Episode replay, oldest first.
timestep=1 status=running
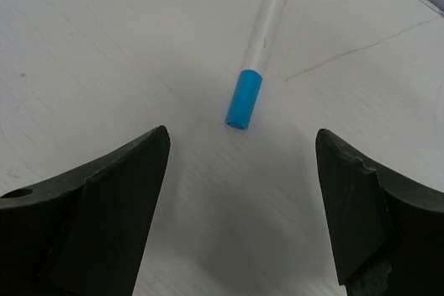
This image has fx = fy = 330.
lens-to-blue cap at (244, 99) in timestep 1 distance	175 mm
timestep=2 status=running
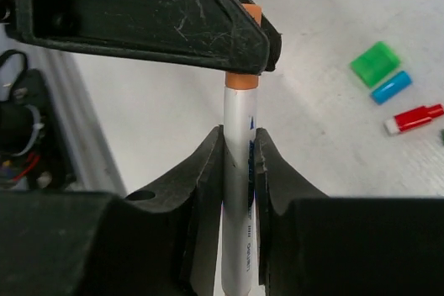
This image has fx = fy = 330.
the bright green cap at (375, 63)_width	32 mm
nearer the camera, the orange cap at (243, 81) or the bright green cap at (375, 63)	The orange cap
